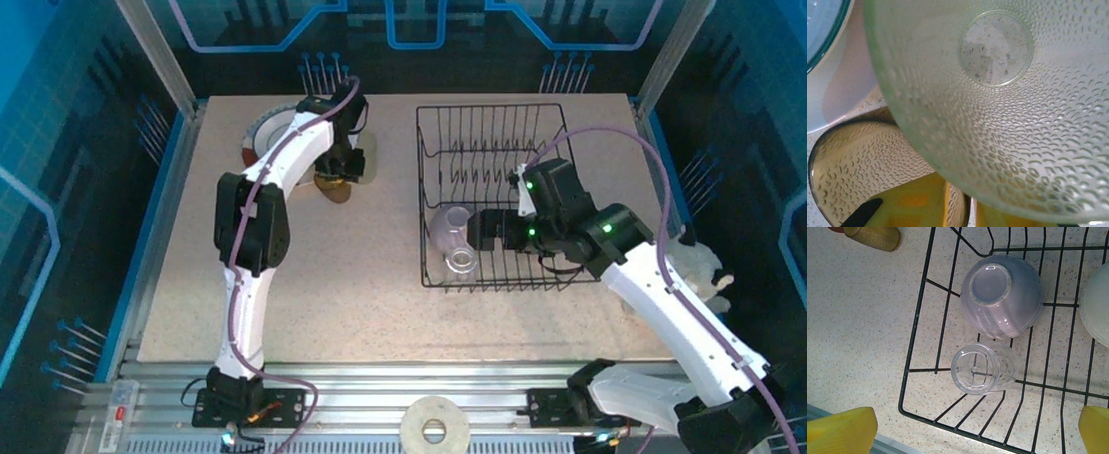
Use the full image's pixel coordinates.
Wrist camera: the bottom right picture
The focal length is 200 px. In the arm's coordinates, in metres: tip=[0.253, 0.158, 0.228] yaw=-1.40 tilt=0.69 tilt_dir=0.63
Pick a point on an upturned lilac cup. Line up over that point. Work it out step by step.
Upturned lilac cup: at (1001, 298)
Going straight down, the gripper lands at: (1028, 386)
Gap right in the image: about -0.015 m
Gap up in the image: about 0.102 m
Image right, in the arm's axes = (cos(yaw), sin(yaw)) = (cos(-1.40), sin(-1.40)) = (0.170, -0.985)
Image up, in the arm's axes = (-sin(yaw), cos(yaw)) = (0.985, 0.170)
Move = gap right * image right + gap up * image up = -0.015 * (0.170, -0.985) + 0.102 * (0.985, 0.170) = (0.098, 0.032) m
New position = tip + move = (0.253, 0.158) + (0.098, 0.032) = (0.351, 0.190) m
Length of the move = sqrt(0.098^2 + 0.032^2) = 0.103 m
Lined up before the move (within 0.02 m)? 0.103 >= 0.02, so no
